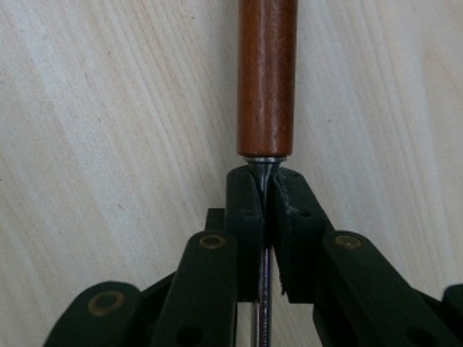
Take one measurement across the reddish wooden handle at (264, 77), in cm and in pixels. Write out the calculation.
Actual size ~ 1.5 cm
Endpoints: (239, 77), (294, 79)
Size in the image = sqrt((294 - 239)**2 + (79 - 77)**2) = 55 px
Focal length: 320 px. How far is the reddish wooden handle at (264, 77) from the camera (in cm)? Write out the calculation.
Depth = focal length * actual size / size in the image = 320 * 1.5 / 55 = 8.7 cm
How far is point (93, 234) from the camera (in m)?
0.112
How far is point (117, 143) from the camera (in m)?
0.110
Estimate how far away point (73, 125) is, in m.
0.108
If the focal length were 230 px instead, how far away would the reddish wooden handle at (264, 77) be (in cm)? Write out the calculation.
Depth = focal length * actual size / size in the image = 230 * 1.5 / 55 = 6.3 cm
